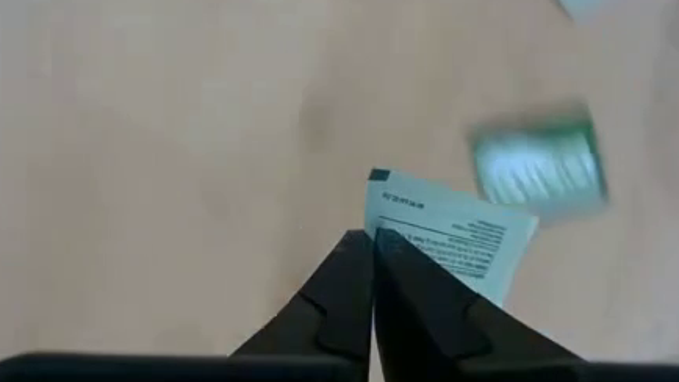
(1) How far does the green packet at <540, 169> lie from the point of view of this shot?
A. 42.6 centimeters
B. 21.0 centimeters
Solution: B
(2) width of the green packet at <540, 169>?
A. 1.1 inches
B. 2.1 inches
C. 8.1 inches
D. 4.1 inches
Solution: B
